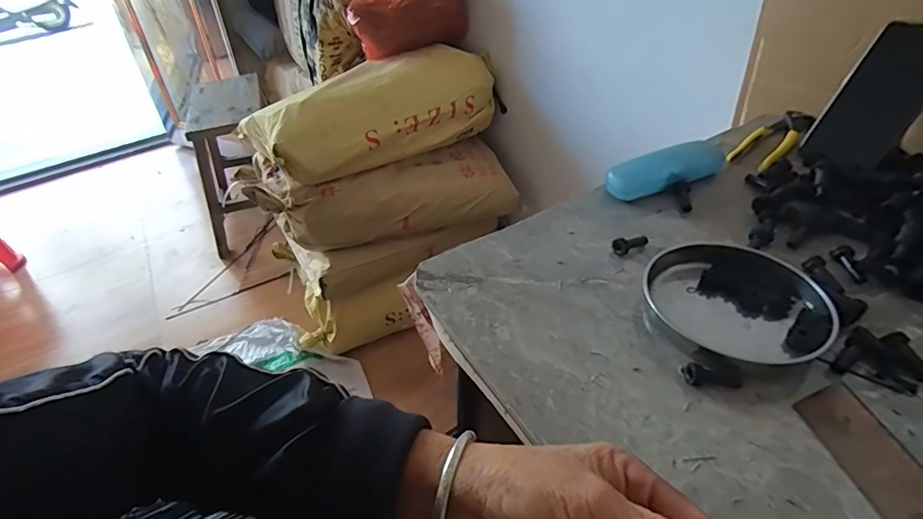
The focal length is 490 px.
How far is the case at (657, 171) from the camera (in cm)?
59.8
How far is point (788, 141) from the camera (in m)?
0.64
